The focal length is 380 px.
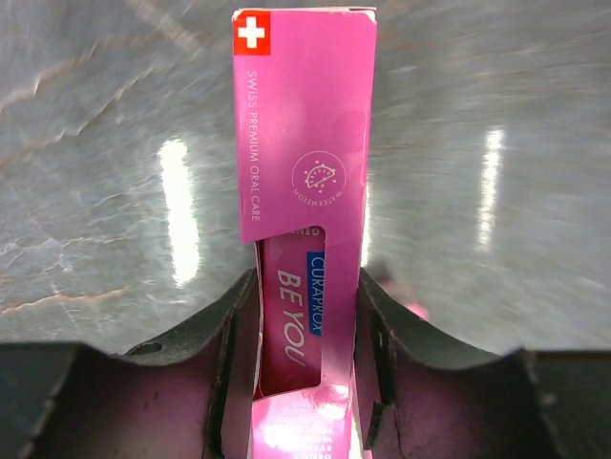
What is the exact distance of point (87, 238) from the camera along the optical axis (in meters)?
0.18

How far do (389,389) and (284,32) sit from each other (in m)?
0.08

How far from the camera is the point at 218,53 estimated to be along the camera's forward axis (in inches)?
6.46

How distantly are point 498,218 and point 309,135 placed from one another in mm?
147

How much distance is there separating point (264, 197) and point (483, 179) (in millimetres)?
138

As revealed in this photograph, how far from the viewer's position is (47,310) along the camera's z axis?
18.2 cm

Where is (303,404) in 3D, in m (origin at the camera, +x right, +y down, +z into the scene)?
(-0.003, 0.063, 0.135)

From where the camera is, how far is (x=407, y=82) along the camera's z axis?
178 mm

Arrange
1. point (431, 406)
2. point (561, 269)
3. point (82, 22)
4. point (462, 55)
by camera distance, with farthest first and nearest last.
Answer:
1. point (561, 269)
2. point (462, 55)
3. point (82, 22)
4. point (431, 406)

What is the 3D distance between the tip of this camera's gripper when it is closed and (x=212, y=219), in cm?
6.2

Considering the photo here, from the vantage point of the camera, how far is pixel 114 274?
18.2 cm

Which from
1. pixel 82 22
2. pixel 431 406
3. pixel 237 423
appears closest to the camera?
pixel 431 406

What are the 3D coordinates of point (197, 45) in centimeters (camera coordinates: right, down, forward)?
(-5.0, -8.1, 16.2)

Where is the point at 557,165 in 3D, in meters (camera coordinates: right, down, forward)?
(0.133, -0.035, 0.200)

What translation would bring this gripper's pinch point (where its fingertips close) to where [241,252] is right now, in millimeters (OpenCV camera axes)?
(-33, -7, 39)

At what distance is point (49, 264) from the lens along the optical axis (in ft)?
0.58

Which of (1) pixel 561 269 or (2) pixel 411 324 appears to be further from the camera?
(1) pixel 561 269

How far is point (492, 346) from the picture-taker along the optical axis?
0.734 feet

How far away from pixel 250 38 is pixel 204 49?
0.277ft

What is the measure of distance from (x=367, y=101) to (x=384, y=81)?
91mm

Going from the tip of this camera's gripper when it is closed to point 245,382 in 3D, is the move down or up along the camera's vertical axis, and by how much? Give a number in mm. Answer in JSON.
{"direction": "down", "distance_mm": 22}

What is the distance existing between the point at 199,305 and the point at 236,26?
0.14m

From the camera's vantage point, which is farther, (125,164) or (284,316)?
(125,164)

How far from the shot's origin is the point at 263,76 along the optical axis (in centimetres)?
9.4

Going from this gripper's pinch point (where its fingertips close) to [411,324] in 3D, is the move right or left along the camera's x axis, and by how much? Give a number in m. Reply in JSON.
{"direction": "right", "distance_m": 0.026}

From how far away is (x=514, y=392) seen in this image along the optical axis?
0.04 m
